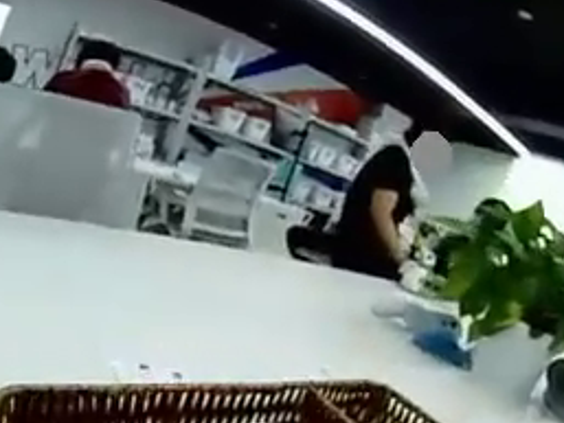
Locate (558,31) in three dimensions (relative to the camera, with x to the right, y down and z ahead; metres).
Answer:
(1.806, -1.383, 2.651)

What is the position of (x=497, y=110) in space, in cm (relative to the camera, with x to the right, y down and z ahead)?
(224.1, -120.3, 458.7)

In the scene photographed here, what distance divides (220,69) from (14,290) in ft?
13.045

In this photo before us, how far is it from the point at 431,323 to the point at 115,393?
2.438 ft

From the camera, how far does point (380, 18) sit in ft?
12.102

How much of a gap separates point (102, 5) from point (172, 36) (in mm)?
746

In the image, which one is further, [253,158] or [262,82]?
[262,82]

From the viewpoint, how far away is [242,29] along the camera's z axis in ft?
14.280

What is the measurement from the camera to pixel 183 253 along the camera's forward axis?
2.947ft

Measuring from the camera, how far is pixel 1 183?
2.662 ft

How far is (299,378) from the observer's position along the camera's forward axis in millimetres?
488

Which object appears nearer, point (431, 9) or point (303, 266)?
point (303, 266)

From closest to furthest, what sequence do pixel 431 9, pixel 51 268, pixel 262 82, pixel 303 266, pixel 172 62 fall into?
1. pixel 51 268
2. pixel 303 266
3. pixel 431 9
4. pixel 172 62
5. pixel 262 82

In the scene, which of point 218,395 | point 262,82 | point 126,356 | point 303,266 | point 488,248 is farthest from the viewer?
point 262,82

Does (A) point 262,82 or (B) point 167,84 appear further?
(A) point 262,82

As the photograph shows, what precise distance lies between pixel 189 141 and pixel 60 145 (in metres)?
3.297

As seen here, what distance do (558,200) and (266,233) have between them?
3.355m

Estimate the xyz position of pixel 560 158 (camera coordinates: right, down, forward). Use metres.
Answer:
(2.936, -0.740, 4.386)

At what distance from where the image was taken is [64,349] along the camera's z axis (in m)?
0.383

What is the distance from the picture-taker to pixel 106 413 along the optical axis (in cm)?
26.0

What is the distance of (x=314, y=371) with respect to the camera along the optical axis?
1.695ft

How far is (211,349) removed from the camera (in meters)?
0.487

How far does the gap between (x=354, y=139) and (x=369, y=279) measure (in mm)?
4012
